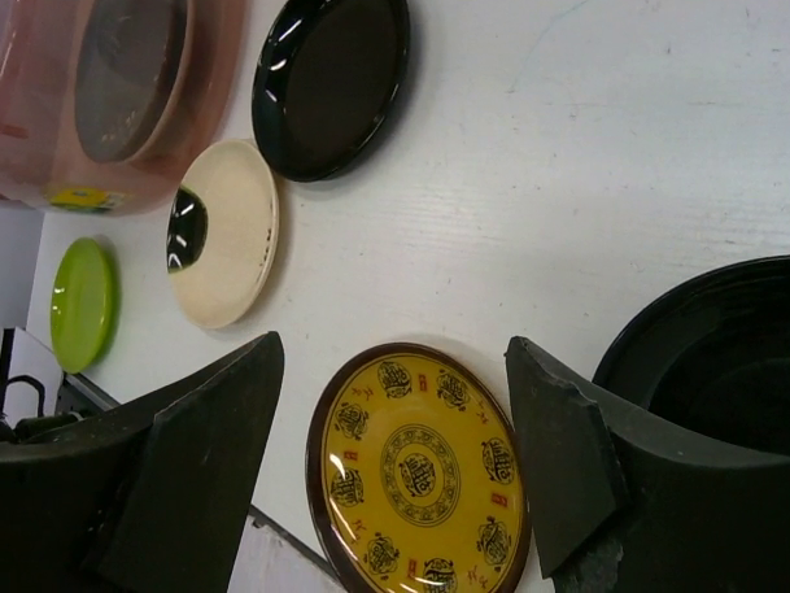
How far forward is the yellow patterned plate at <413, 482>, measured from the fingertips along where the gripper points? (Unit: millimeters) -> 14 mm
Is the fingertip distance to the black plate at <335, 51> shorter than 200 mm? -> Nope
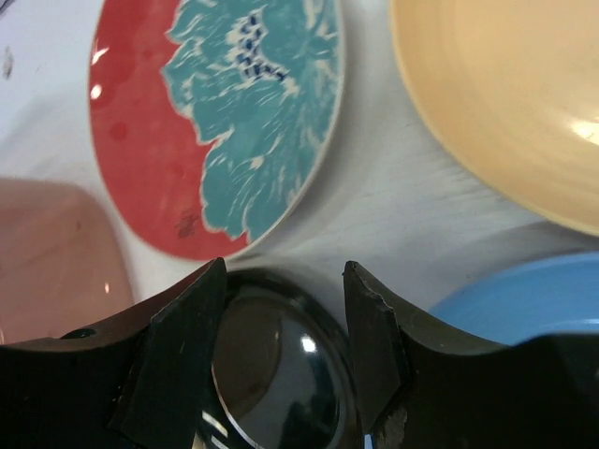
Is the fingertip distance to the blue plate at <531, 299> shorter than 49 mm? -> Nope
